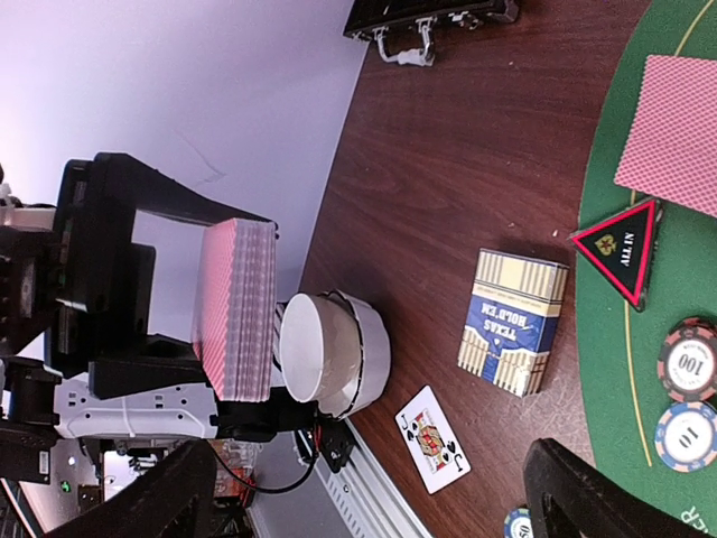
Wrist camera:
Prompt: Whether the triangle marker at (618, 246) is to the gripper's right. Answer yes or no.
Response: yes

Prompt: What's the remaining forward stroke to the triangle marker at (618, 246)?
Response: around 4.4 in

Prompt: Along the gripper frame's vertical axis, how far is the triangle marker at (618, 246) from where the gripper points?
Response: 0.9 in up

